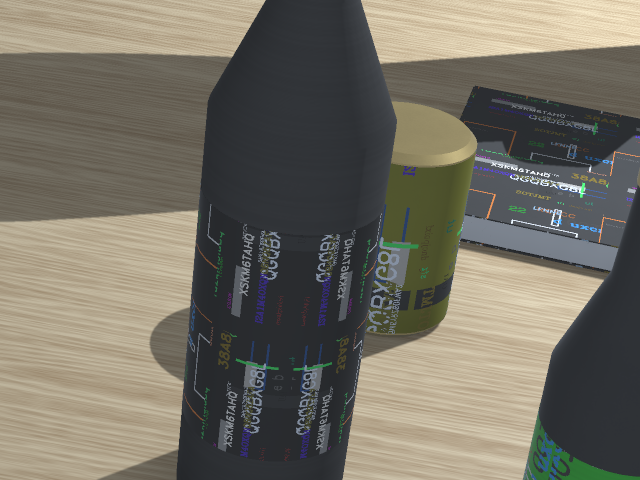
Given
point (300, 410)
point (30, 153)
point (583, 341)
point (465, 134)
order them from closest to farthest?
point (583, 341) → point (300, 410) → point (465, 134) → point (30, 153)

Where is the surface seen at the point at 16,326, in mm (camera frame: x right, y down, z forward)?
(-158, 45, 764)

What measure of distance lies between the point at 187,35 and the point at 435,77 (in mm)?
197

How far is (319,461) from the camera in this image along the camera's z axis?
0.634 m

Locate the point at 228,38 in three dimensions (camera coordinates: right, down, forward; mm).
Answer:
(-72, -158, 1154)

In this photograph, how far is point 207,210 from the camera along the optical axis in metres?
0.589

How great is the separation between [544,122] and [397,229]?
0.306 metres

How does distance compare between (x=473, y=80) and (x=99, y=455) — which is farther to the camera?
(x=473, y=80)

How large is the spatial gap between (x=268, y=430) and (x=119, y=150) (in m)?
0.385

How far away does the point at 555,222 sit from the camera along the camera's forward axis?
35.31 inches

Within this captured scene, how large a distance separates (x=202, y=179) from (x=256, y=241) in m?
0.038

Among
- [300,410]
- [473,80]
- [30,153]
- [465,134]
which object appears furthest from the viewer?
[473,80]

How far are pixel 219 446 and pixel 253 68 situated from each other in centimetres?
16.8

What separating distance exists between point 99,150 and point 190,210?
95 millimetres

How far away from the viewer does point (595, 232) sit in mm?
891

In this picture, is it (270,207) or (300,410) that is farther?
(300,410)

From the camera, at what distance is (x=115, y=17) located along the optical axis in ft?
3.826

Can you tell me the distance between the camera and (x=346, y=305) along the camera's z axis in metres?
0.598

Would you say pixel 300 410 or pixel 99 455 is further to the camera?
pixel 99 455

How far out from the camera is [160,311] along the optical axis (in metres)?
0.792

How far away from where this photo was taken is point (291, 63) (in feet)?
1.808

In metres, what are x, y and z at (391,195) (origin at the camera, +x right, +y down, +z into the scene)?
(0.037, -0.023, 0.751)

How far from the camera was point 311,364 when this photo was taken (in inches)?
23.74
